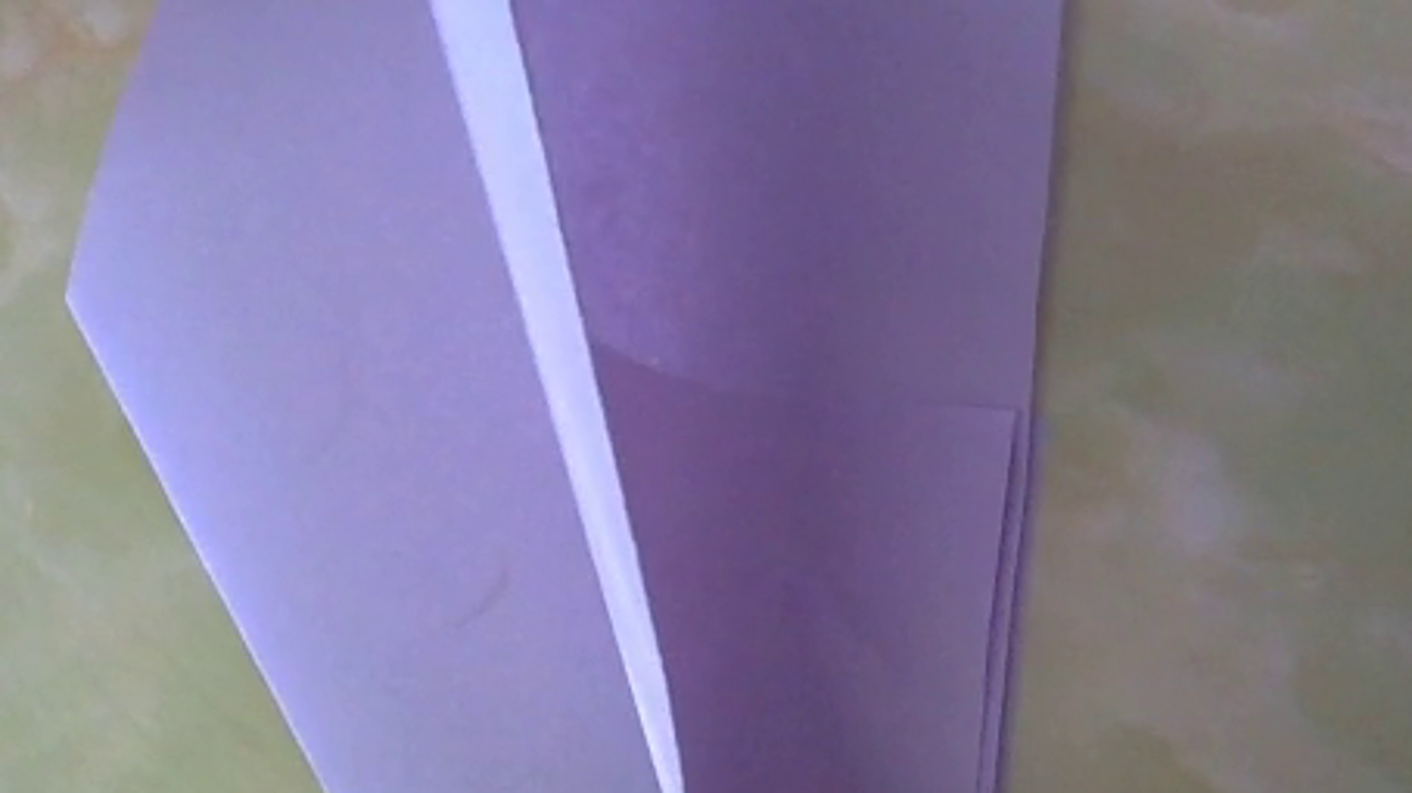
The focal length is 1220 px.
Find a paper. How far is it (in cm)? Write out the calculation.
Pixel: (561, 262)
Endpoints: (79, 273), (1034, 343)
Apparent span = √((1034 - 79)² + (343 - 273)²) = 958 px
Actual span ≈ 9.7 cm
Distance from the camera = focal length · actual span / apparent span = 1220 · 9.7 / 958 = 12.4 cm
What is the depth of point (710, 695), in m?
0.101
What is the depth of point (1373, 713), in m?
0.093
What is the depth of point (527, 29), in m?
0.125
